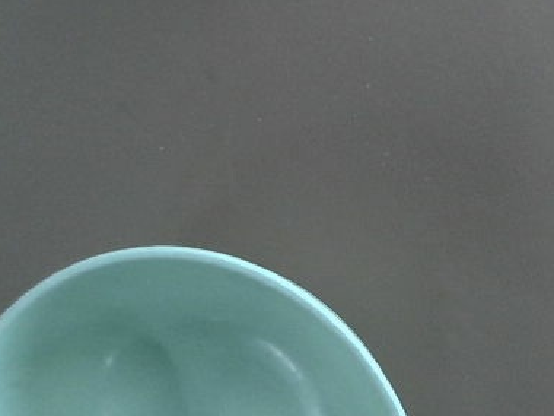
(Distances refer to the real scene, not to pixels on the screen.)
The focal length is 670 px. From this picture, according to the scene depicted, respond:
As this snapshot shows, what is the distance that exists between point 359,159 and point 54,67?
11.8 cm

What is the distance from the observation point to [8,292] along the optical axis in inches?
10.07

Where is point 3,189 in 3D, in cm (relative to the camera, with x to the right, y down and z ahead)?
(-10.2, -0.7, 25.5)

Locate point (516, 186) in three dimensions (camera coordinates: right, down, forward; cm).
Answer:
(7.6, -0.7, 21.2)

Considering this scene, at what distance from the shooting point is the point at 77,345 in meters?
0.215

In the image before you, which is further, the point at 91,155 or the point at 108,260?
the point at 91,155

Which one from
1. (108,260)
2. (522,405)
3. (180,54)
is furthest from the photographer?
(180,54)

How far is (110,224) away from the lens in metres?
0.245

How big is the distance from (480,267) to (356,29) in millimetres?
88

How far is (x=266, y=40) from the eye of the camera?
22.9 cm

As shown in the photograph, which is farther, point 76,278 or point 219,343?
point 219,343

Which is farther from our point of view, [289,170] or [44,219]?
[44,219]

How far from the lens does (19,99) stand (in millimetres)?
252

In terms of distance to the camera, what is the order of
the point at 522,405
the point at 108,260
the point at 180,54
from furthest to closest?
the point at 180,54
the point at 522,405
the point at 108,260

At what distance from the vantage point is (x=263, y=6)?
0.229 meters

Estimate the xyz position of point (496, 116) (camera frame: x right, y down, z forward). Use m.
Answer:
(0.071, -0.029, 0.213)

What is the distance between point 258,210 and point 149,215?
4.0 centimetres

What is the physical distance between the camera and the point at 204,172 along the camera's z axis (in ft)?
0.776

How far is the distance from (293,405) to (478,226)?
8.3 centimetres

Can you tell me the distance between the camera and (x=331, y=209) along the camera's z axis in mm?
226

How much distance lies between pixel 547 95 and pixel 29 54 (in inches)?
7.23

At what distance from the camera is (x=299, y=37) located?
227mm
